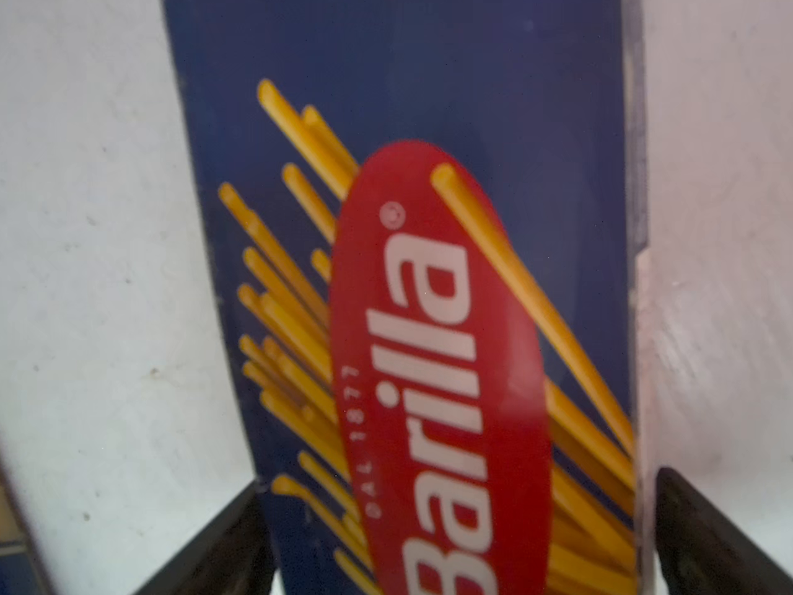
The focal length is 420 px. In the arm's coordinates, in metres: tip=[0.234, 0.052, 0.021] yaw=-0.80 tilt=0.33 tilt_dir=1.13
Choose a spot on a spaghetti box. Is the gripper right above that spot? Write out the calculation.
Spaghetti box: at (427, 344)
Where the gripper would land: (453, 492)
Offset right in the image ≈ -0.001 m
Offset up in the image ≈ 0.042 m
Image right, in the arm's axes = (cos(yaw), sin(yaw)) = (cos(-0.80), sin(-0.80)) = (0.697, -0.717)
Image up, in the arm's axes = (-sin(yaw), cos(yaw)) = (0.717, 0.697)
Move = offset right · image right + offset up · image up = -0.001 · (0.697, -0.717) + 0.042 · (0.717, 0.697) = (0.029, 0.030) m
New position = tip + move = (0.234, 0.052) + (0.029, 0.030) = (0.263, 0.082) m
Distance to move = √(0.029² + 0.030²) = 0.042 m
Lined up (within 0.02 m)? 0.042 ≥ 0.02, so no
